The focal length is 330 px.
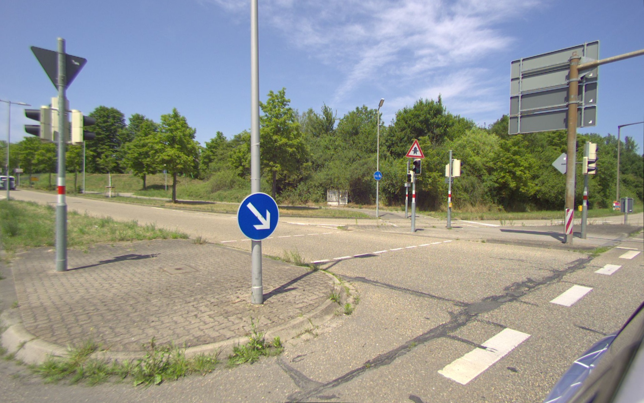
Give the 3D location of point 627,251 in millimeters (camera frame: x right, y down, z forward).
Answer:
(8761, 1454, 9425)

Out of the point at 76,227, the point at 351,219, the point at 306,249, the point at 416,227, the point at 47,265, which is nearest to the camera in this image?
the point at 47,265

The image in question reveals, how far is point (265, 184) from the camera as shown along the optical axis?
34520 millimetres

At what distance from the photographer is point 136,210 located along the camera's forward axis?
78.6 ft

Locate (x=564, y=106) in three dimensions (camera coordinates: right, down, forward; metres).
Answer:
(8.54, -3.05, 11.55)

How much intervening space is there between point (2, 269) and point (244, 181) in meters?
32.1

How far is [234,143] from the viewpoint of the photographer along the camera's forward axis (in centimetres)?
4717

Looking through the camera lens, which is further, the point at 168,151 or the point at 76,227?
the point at 168,151

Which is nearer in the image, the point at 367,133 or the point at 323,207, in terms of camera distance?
the point at 323,207

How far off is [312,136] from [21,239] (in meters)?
33.0

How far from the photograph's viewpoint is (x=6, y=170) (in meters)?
64.9

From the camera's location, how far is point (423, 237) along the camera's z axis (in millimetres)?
12162

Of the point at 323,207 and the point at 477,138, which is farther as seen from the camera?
the point at 477,138

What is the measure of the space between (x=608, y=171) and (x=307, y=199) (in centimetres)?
4755

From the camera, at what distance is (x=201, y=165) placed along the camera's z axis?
55169 millimetres

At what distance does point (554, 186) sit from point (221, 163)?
39013 mm

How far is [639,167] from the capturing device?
75.4 metres

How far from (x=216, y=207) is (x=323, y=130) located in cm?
1902

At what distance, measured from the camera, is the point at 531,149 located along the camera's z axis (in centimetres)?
3617

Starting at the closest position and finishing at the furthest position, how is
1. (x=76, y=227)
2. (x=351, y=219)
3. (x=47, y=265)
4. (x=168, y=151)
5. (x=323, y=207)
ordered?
(x=47, y=265) < (x=76, y=227) < (x=351, y=219) < (x=168, y=151) < (x=323, y=207)

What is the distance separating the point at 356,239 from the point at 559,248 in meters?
5.95

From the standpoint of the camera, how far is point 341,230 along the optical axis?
14561mm

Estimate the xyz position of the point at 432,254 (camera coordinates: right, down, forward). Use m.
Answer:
(2.97, 1.40, 8.59)
